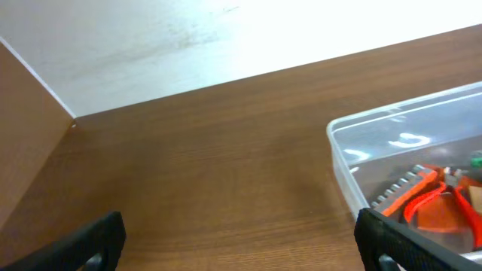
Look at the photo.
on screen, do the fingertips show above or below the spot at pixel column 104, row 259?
In the photo, the fingertips are above the spot at pixel column 104, row 259.

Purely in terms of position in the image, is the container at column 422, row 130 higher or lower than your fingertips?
In the image, the container at column 422, row 130 appears higher than the fingertips.

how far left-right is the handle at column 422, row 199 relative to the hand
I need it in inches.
Around 9.1 in right.

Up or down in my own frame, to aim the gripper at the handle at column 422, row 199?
The gripper should go down.

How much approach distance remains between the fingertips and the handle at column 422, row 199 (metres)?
About 0.172 m, forward only.

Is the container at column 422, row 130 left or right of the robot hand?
Right, judging by the image.

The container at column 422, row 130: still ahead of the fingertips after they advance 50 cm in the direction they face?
no

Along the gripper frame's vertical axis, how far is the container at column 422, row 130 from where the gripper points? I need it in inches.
You'd move 2.9 in down.

